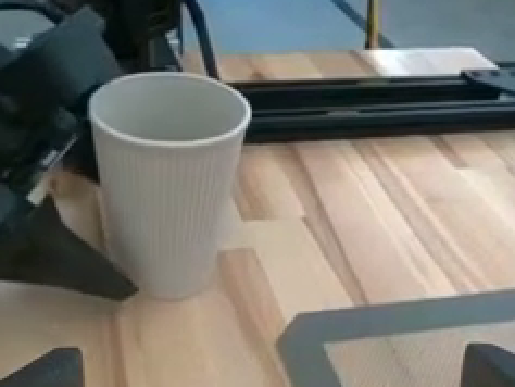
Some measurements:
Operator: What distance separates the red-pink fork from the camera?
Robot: red-pink fork not visible
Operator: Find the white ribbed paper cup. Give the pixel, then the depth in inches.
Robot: (x=170, y=181), 14.0 inches
